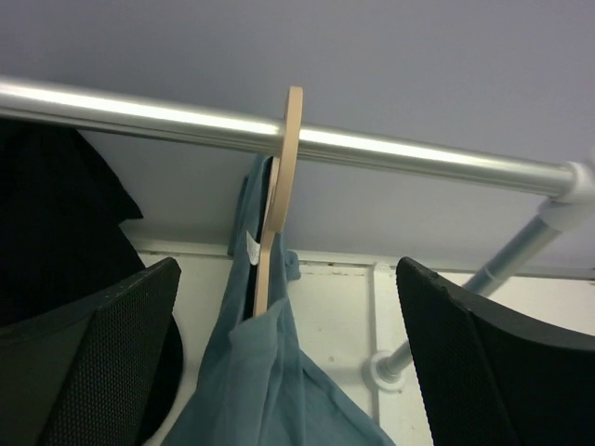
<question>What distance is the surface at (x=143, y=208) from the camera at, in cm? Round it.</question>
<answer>Approximately 56 centimeters</answer>
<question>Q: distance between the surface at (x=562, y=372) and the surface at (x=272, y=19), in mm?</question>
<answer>Approximately 379 millimeters</answer>
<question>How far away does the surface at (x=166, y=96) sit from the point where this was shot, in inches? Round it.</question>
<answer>Approximately 16 inches</answer>
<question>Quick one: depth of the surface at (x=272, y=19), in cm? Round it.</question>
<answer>Approximately 35 centimeters</answer>
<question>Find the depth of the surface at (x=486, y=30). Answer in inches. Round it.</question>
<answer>Approximately 15 inches</answer>
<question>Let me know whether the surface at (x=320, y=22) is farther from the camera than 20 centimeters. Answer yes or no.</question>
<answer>Yes</answer>
